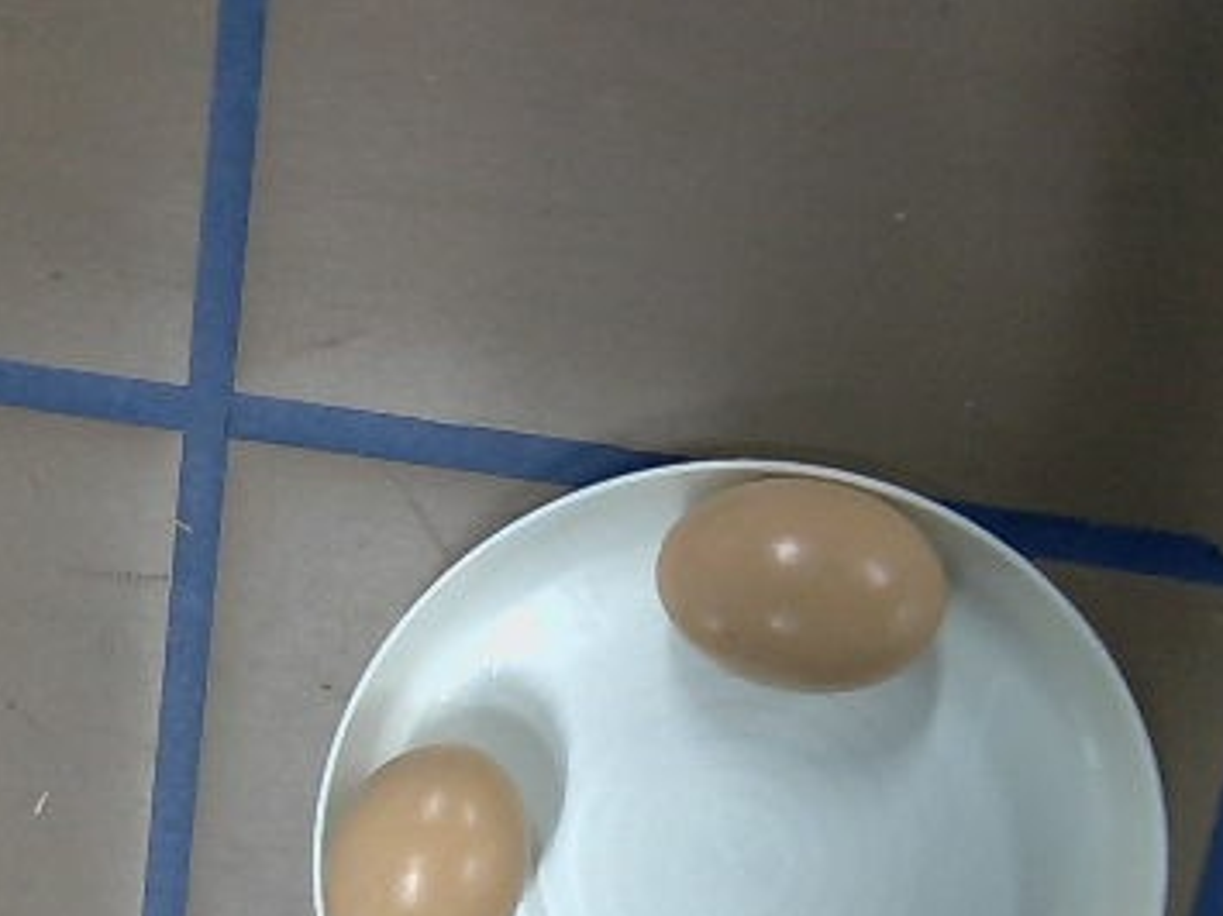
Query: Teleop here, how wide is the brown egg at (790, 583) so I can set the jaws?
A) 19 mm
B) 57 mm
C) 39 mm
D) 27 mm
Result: B
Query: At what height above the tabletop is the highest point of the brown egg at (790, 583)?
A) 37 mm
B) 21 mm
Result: A
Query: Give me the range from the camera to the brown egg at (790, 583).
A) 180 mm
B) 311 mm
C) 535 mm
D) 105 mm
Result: B
